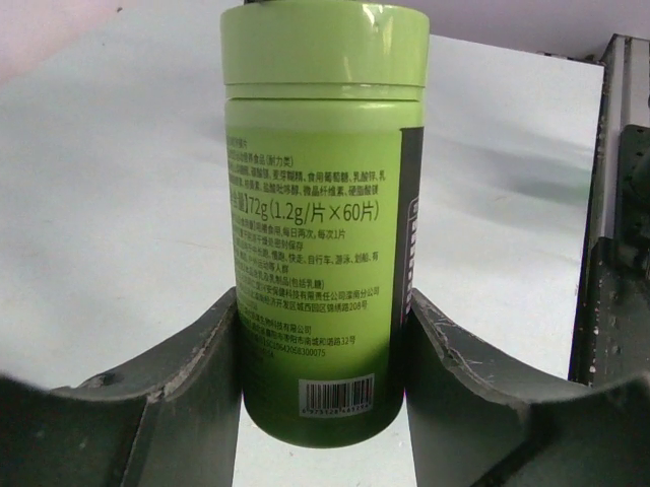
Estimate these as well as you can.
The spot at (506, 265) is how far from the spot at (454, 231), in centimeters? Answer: That's roughly 5.3 centimeters.
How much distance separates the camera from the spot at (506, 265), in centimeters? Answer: Somewhere near 36.7 centimeters.
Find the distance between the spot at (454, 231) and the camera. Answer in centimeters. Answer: Looks like 39.1 centimeters.
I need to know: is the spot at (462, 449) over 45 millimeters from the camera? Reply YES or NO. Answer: YES
